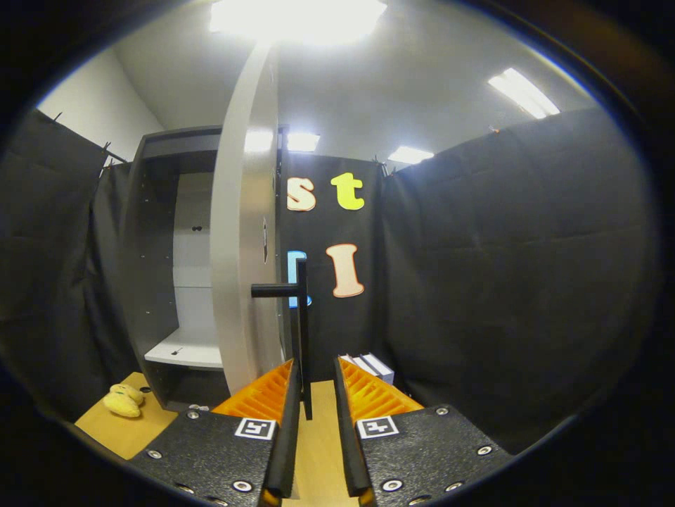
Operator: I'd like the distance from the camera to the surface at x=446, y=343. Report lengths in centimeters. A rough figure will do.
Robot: roughly 90 centimeters
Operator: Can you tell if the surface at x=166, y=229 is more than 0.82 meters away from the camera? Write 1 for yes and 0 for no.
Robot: 0
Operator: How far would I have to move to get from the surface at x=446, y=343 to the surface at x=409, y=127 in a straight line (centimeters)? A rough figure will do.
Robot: roughly 256 centimeters
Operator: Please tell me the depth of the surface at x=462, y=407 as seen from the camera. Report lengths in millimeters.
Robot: roughly 710 millimeters
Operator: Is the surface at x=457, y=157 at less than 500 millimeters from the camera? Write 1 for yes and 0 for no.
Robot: 0
